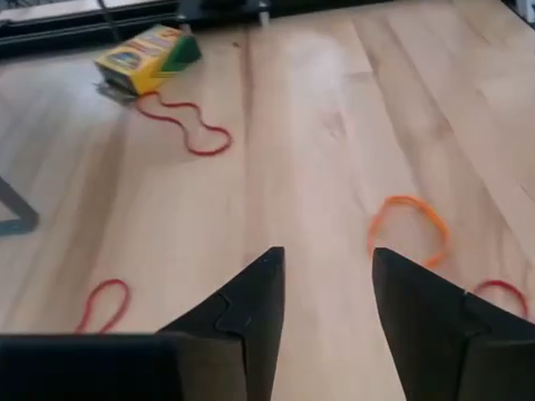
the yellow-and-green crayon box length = 11.0 cm
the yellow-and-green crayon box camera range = 40.4 cm
